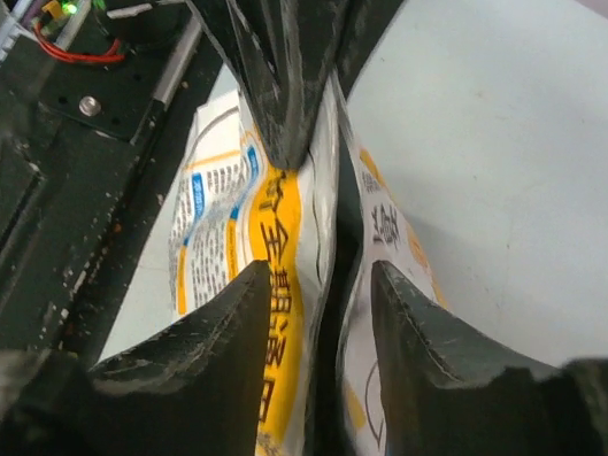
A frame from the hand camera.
Between point (21, 179) and point (217, 236), the one that lies farther from the camera is point (21, 179).
The image puts point (270, 175) at a depth of 0.181 metres.
distance from point (8, 161) to point (217, 236) is roughly 0.234 metres
Of point (8, 161) and point (401, 179), the shallower in depth is point (8, 161).
